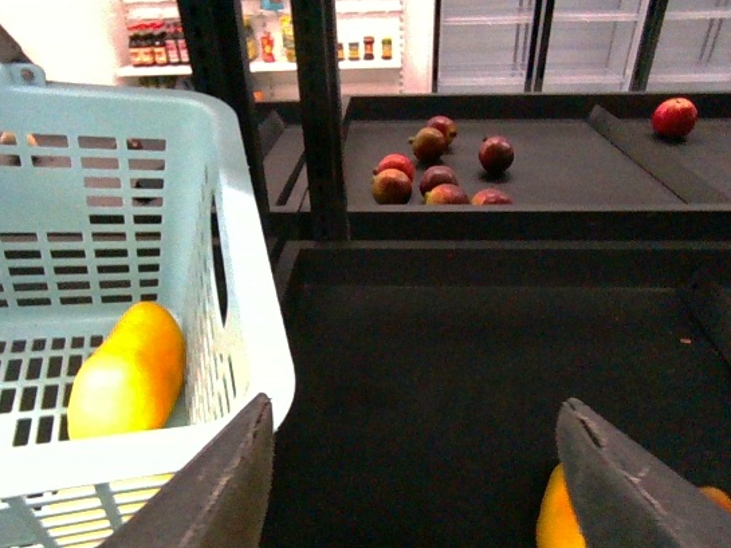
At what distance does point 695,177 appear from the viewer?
103.4cm

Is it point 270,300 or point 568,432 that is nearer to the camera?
point 568,432

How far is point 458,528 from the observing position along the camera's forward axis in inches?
19.43

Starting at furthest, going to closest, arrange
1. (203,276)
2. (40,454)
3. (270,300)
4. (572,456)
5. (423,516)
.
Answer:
(423,516), (203,276), (270,300), (40,454), (572,456)

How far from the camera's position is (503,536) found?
1.590 feet

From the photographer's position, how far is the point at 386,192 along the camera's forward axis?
1037mm

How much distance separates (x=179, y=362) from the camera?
1.273 ft

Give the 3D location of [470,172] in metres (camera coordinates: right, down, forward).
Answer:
(0.227, -0.221, 1.167)

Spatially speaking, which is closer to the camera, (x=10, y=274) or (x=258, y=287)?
(x=258, y=287)

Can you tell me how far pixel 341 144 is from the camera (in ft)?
2.673

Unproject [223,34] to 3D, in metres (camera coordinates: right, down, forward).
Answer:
(-0.196, -0.331, 0.748)

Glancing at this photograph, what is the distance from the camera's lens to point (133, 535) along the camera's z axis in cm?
6.2

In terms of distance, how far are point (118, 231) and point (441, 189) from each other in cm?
67.8

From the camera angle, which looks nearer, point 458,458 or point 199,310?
point 199,310

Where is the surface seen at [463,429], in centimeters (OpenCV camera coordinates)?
(11.2, 17.8, 60.4)

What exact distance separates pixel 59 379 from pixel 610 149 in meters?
1.250

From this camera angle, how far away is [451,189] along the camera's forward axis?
984 mm

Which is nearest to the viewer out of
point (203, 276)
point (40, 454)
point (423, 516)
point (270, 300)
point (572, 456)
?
point (572, 456)

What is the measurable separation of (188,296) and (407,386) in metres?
0.339

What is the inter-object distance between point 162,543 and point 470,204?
943 mm

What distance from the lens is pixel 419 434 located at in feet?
1.964

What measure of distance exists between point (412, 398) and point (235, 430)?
0.581 m

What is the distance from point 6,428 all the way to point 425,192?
0.823 metres
